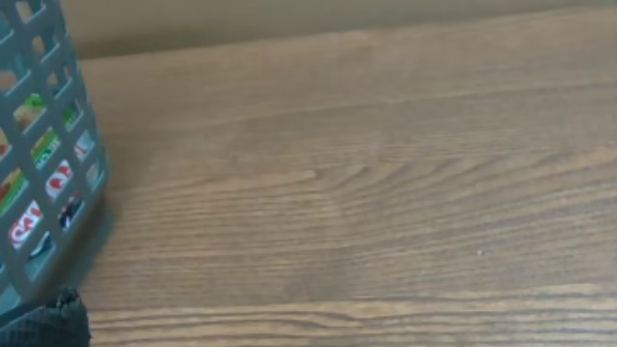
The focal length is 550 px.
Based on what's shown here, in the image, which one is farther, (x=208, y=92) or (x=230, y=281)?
(x=208, y=92)

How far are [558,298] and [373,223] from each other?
0.397 feet

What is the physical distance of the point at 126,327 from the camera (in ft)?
1.097

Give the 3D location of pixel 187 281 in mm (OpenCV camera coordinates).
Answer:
(-72, 65, 353)

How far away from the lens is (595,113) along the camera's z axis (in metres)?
0.402

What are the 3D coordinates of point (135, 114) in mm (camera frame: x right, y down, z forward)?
(-163, -57, 544)

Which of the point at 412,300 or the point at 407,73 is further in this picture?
the point at 407,73

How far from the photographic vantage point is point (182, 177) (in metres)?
0.443

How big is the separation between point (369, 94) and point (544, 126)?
158mm

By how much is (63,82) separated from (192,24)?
349mm

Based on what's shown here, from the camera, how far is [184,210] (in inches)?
16.17

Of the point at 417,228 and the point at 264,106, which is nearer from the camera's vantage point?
the point at 417,228

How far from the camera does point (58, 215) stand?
337 millimetres

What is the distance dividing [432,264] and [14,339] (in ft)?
0.882

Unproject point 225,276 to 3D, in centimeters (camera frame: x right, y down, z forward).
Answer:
(-4.9, 6.1, 34.9)

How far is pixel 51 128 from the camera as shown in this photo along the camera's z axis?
335 mm

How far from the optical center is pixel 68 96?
0.343m

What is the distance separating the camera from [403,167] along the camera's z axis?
398mm

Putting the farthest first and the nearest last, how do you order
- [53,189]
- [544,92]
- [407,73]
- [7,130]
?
[407,73], [544,92], [53,189], [7,130]

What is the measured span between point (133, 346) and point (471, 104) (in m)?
0.302

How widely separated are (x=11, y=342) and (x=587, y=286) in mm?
281

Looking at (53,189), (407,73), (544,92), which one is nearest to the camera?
(53,189)

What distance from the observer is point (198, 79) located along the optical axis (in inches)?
22.91
